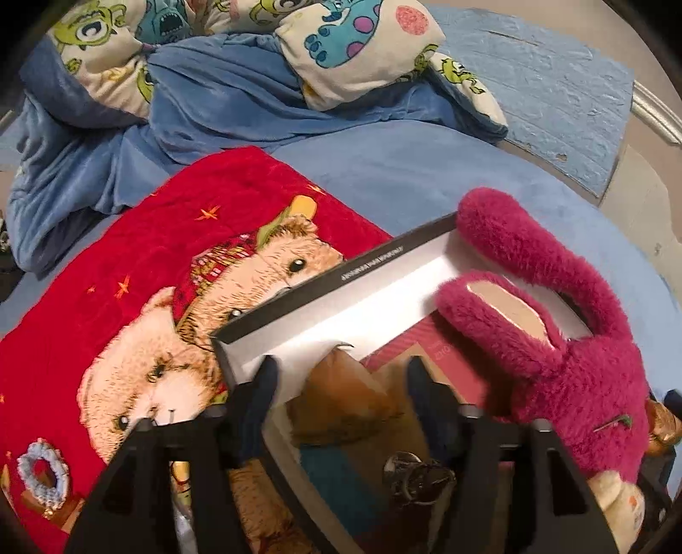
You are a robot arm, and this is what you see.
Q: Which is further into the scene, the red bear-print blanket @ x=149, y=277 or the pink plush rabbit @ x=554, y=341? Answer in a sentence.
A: Between the pink plush rabbit @ x=554, y=341 and the red bear-print blanket @ x=149, y=277, the one that lies farther from the camera is the red bear-print blanket.
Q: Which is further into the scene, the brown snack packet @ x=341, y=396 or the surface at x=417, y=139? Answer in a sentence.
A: Between the surface at x=417, y=139 and the brown snack packet @ x=341, y=396, the one that lies farther from the camera is the surface at x=417, y=139.
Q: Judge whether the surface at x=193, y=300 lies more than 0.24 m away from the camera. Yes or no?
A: no
